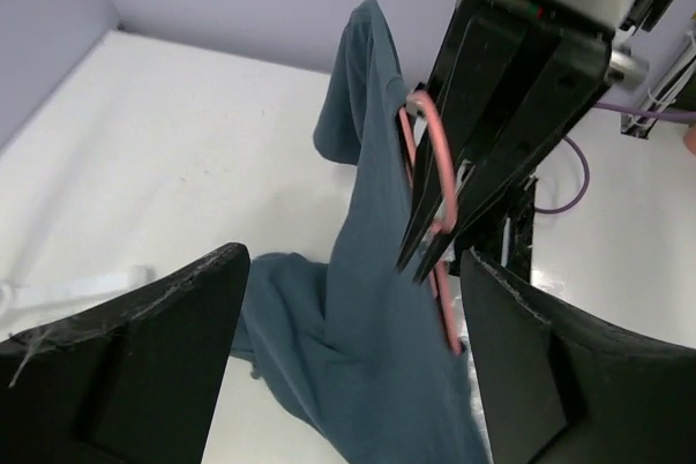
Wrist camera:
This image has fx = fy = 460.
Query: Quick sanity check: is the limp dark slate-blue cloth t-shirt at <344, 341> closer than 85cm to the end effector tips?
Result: Yes.
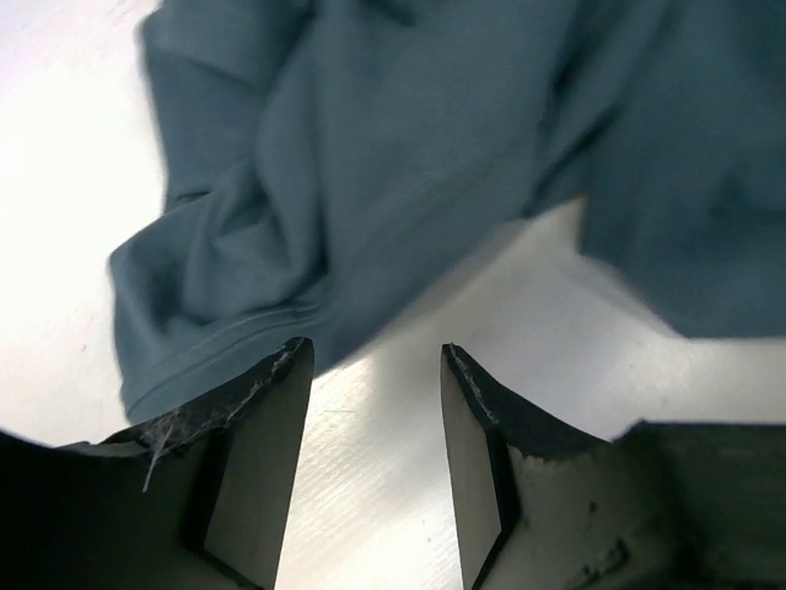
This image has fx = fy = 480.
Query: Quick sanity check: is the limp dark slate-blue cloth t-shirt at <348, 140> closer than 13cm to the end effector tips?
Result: Yes.
